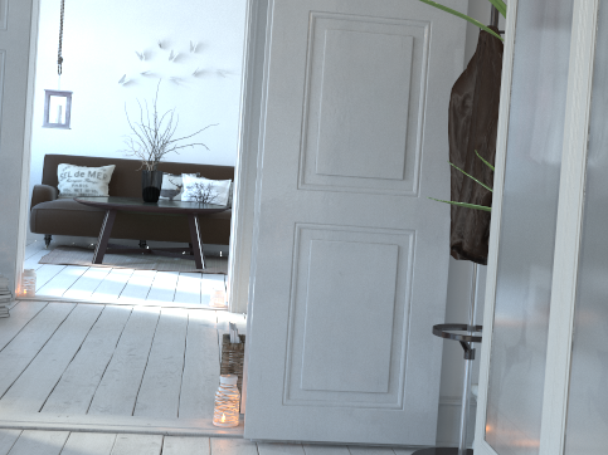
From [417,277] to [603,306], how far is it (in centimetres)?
64

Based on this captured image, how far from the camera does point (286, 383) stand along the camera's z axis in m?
3.84

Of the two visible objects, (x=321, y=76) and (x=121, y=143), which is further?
(x=121, y=143)

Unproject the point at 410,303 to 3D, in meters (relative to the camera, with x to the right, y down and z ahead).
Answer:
(0.37, 0.26, 3.85)

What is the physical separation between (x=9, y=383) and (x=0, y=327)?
135 centimetres

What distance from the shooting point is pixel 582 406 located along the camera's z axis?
3.68m

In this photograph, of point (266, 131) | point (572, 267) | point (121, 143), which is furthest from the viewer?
point (121, 143)

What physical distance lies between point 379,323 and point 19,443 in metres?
1.25

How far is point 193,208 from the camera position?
358 inches

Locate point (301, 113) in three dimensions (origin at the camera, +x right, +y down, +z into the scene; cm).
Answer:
(-1, -39, 377)

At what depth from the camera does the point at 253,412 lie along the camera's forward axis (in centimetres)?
383

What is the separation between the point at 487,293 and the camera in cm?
228

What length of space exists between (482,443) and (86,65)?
895 cm

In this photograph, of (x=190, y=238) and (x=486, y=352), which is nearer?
(x=486, y=352)

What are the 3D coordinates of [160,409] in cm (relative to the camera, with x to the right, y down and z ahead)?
(-54, 69, 427)

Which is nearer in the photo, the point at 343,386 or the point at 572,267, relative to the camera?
the point at 572,267

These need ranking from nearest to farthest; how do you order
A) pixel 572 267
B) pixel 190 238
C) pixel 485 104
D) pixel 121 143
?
pixel 572 267
pixel 485 104
pixel 190 238
pixel 121 143

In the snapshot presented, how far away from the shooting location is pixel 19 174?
667 centimetres

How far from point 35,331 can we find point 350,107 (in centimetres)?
269

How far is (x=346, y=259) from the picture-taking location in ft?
12.5

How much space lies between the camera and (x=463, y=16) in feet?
8.93

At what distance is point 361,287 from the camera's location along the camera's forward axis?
12.6 ft

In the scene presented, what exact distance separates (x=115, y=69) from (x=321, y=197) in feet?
23.8
